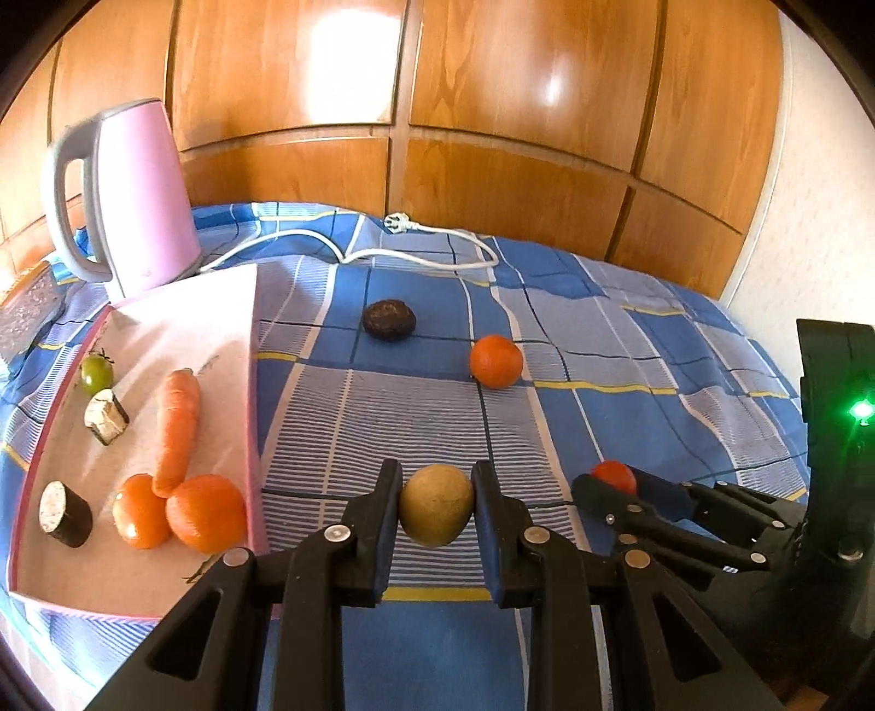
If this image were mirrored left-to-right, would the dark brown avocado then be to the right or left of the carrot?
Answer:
left
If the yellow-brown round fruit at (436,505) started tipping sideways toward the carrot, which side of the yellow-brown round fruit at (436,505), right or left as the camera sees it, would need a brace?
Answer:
left
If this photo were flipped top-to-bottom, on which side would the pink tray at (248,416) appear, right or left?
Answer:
left
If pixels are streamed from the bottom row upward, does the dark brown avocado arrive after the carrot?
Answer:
yes
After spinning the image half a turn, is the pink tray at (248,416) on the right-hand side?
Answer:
yes
